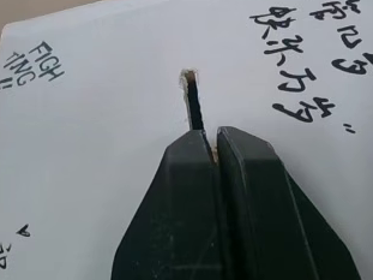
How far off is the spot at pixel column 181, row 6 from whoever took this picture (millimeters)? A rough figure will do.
140
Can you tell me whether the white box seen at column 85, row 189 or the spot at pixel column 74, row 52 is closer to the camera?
white box seen at column 85, row 189
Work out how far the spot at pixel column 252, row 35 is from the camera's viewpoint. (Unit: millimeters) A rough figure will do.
129
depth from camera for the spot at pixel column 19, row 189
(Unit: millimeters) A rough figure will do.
114
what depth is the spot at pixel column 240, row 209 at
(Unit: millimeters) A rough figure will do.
68
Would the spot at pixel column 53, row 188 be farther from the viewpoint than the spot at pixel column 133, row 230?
Yep
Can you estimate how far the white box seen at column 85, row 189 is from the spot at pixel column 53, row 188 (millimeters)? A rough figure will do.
9
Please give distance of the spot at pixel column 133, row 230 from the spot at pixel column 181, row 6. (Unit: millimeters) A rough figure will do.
89
